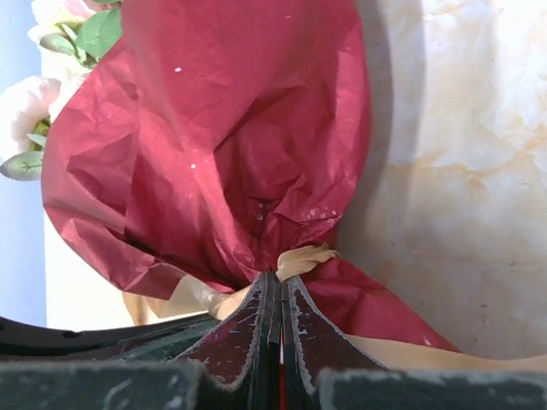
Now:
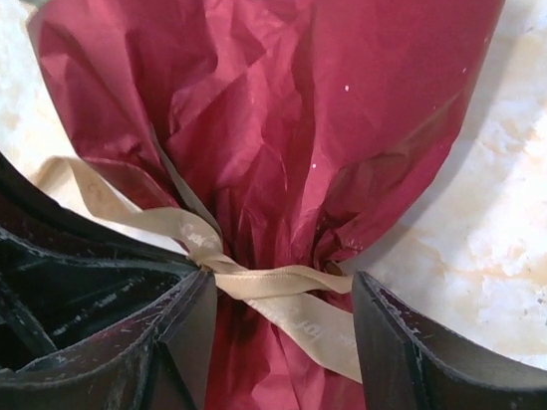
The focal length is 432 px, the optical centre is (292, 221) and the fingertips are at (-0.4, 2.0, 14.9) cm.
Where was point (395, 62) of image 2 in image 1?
[209, 9]
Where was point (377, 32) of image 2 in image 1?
out of view
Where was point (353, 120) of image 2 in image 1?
[203, 95]
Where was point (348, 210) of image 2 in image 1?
[277, 183]
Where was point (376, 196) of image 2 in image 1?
[309, 149]
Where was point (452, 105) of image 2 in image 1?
[313, 0]
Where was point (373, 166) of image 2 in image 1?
[270, 122]
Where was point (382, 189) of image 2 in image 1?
[311, 138]
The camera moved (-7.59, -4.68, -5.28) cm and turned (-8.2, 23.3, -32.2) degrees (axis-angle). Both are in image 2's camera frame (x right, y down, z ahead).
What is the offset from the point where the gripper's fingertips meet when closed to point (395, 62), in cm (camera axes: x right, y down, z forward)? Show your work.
Same point in image 1: (209, 9)
Lens distortion: small
Without the rotation = (209, 9) rotated by (8.2, -23.3, 32.2) degrees = (178, -172)
Parallax in y = -172 − 62 = -234 px
Pixels from centre = -172 − 221 = -393 px
Depth = (focal length × move down − pixels from centre × move ahead) / parallax = (432 × (-4.68) − (-393) × (-5.28)) / (-234) = (-2021.76 − 2075.04) / (-234) = -4096.8 / (-234) = 17.5 cm
Right of the camera = (x − centre x) × depth / focal length = (395 − 292) × 17.5 / 432 = 4.2 cm
Down from the camera = (y − centre y) × depth / focal length = (62 − 221) × 17.5 / 432 = -6.4 cm
Offset = (right, down, depth) − fingertips = (4.2, -6.4, 17.5) − (-0.4, 2.0, 14.9) = (4.6, -8.4, 2.6) cm
Is that point where the fingertips would close? no
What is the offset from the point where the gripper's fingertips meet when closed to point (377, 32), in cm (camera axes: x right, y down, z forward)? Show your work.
Same point in image 1: out of view, so can't triangulate
Estimated depth ≈ 18.1 cm
Right of the camera = (x − centre x) × depth / focal length = (377 − 292) × 18.1 / 432 = 3.6 cm
Down from the camera = (y − centre y) × depth / focal length = (32 − 221) × 18.1 / 432 = -7.9 cm
Offset = (right, down, depth) − fingertips = (3.6, -7.9, 18.1) − (-0.4, 2.0, 14.9) = (4.0, -9.9, 3.2) cm
Is that point where the fingertips would close? no
